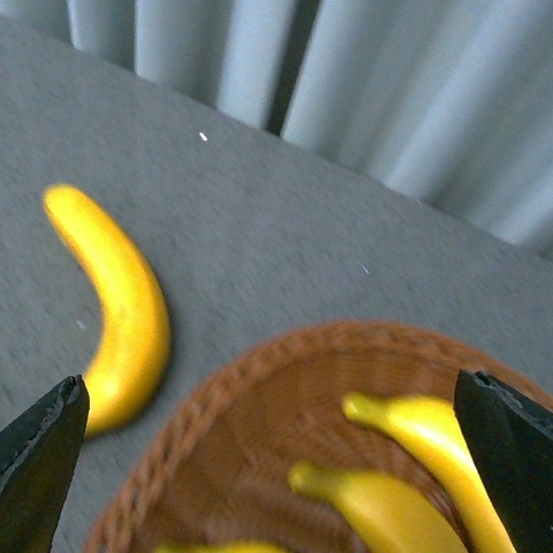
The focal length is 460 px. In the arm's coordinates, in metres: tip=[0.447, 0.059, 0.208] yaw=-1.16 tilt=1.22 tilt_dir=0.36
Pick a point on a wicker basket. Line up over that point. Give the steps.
Wicker basket: at (209, 484)
Spot straight below the gripper: (190, 535)
Gap right in the image ≈ 0.008 m
Gap up in the image ≈ 0.023 m
Image right, in the arm's axes = (cos(yaw), sin(yaw)) = (cos(-1.16), sin(-1.16)) = (0.399, -0.917)
Image up, in the arm's axes = (-sin(yaw), cos(yaw)) = (0.917, 0.399)
Move = gap right × image right + gap up × image up = 0.008 × (0.399, -0.917) + 0.023 × (0.917, 0.399) = (0.024, 0.002) m
Goal = tip + move = (0.447, 0.059) + (0.024, 0.002) = (0.471, 0.061) m
Length of the move = √(0.024² + 0.002²) = 0.024 m
Lined up already (within 0.02 m)? 0.024 ≥ 0.02, so no
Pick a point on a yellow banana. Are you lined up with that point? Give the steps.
Yellow banana: at (123, 371)
Spot straight below the gripper: (190, 535)
Gap right in the image ≈ -0.042 m
Gap up in the image ≈ 0.077 m
Image right, in the arm's axes = (cos(yaw), sin(yaw)) = (cos(-1.16), sin(-1.16)) = (0.399, -0.917)
Image up, in the arm's axes = (-sin(yaw), cos(yaw)) = (0.917, 0.399)
Move = gap right × image right + gap up × image up = -0.042 × (0.399, -0.917) + 0.077 × (0.917, 0.399) = (0.054, 0.069) m
Goal = tip + move = (0.447, 0.059) + (0.054, 0.069) = (0.501, 0.128) m
Length of the move = √(0.054² + 0.069²) = 0.088 m
Lined up (within 0.02 m)? 0.088 ≥ 0.02, so no
